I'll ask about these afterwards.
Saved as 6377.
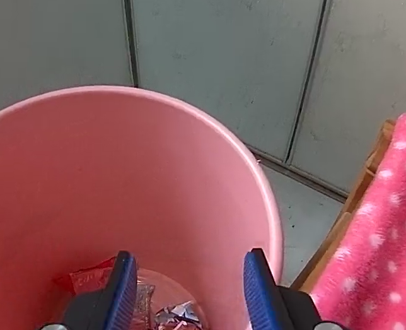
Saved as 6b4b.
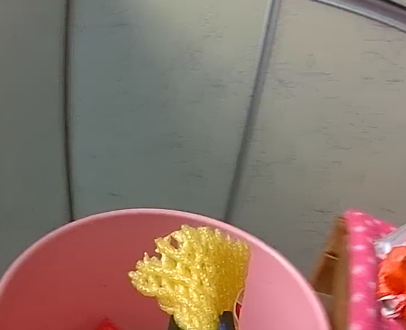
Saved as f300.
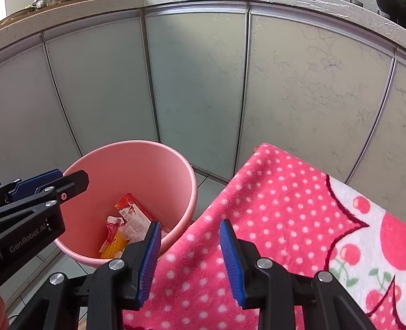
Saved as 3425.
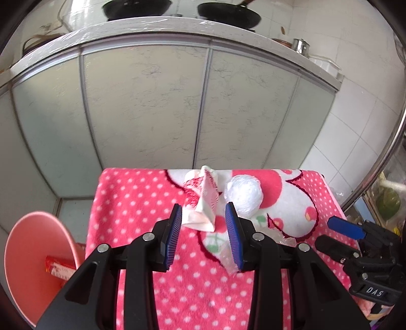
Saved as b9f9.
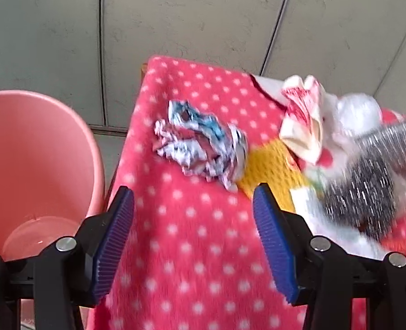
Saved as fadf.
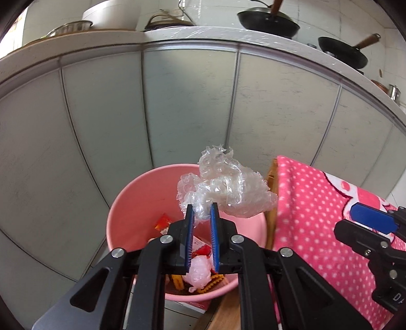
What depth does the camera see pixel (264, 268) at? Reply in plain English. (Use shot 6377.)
The camera is 109 millimetres from pixel (264, 268).
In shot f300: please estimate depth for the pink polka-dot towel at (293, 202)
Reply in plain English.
The pink polka-dot towel at (293, 202) sits about 235 millimetres away.
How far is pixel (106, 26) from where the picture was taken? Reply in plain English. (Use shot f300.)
It's roughly 459 millimetres from the lens.
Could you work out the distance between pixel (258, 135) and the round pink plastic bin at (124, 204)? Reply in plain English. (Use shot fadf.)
Around 525 millimetres, point to point.
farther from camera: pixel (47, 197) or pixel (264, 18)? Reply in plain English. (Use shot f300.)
Pixel (264, 18) is further away.
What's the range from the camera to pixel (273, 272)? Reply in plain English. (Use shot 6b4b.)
Pixel (273, 272) sits about 255 millimetres away.
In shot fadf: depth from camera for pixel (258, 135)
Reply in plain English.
The camera is 583 millimetres from pixel (258, 135).
